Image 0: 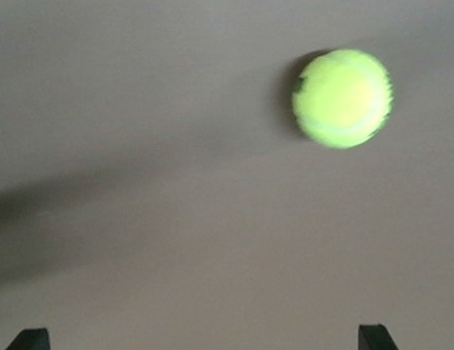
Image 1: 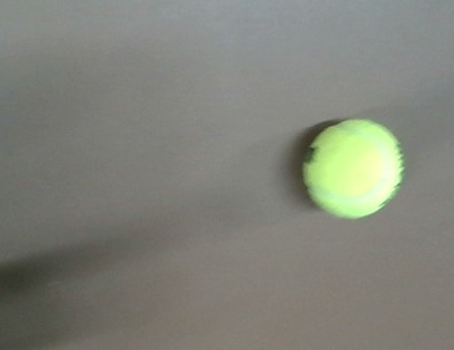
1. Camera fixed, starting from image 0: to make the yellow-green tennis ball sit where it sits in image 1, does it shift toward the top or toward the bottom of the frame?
toward the bottom
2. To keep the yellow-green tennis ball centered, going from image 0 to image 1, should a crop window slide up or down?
down
